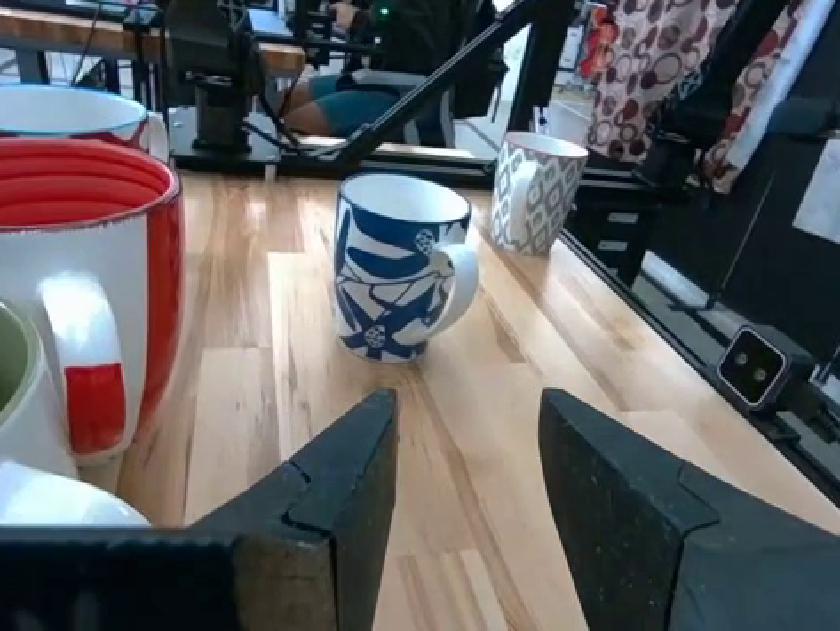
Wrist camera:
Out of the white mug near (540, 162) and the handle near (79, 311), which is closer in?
the handle
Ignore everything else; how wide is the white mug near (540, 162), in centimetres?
7 cm
